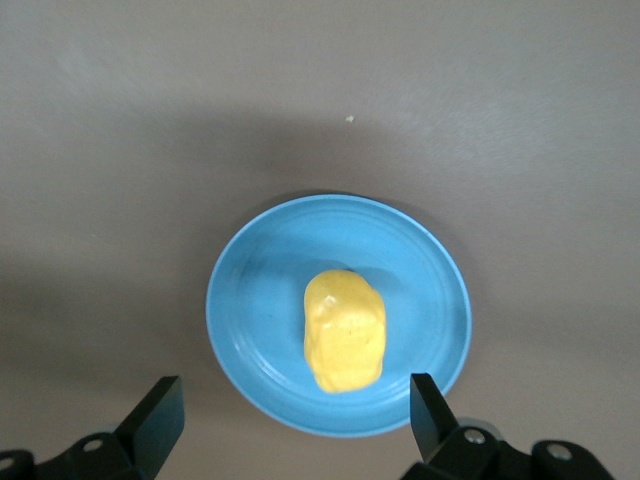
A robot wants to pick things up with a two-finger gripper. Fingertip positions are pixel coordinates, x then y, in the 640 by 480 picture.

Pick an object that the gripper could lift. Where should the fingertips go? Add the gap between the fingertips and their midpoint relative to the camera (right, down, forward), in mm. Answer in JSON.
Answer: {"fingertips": [[294, 323], [399, 329]], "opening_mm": 80, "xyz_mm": [18, 64, 294]}

